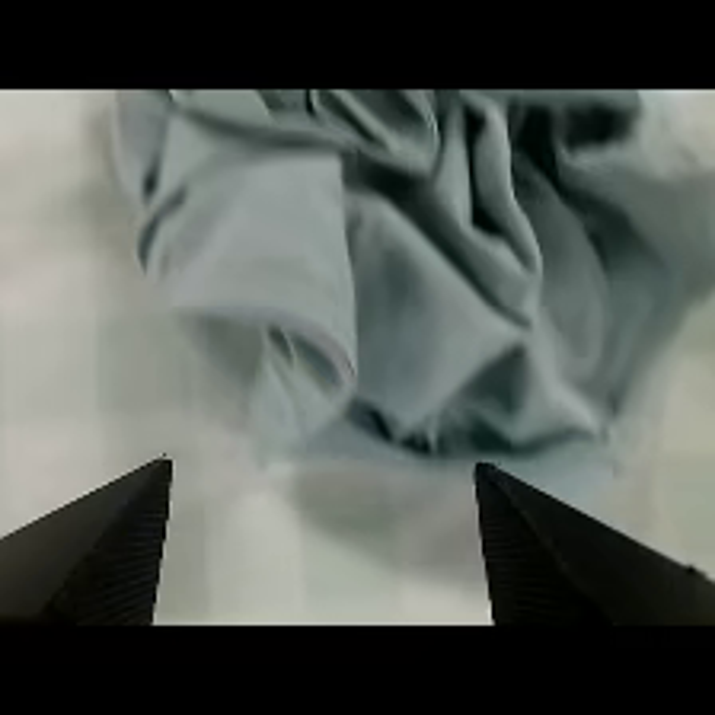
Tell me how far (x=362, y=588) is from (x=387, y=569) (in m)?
0.013

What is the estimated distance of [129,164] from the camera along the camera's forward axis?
33.2 cm

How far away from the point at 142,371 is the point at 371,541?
0.119 m

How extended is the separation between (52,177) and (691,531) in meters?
0.316

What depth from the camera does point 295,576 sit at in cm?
30.9

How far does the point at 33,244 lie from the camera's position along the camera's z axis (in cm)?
33.6

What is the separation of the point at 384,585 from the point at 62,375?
16.0 cm

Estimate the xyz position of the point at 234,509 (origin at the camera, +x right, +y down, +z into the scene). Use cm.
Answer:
(-4.0, 5.7, 31.2)

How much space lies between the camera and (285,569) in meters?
0.309

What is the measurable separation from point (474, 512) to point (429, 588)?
0.036 meters

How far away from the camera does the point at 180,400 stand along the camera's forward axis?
0.321m

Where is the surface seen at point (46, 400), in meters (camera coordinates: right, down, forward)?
(-0.120, 0.013, 0.320)

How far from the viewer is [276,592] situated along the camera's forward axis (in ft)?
1.007

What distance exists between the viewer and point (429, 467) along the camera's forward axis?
0.318 metres

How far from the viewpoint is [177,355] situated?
32.6 centimetres

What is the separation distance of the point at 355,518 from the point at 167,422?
0.287ft

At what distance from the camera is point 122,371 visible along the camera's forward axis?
0.324 meters

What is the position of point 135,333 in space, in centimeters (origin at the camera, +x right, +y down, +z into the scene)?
(-8.4, -1.6, 32.8)
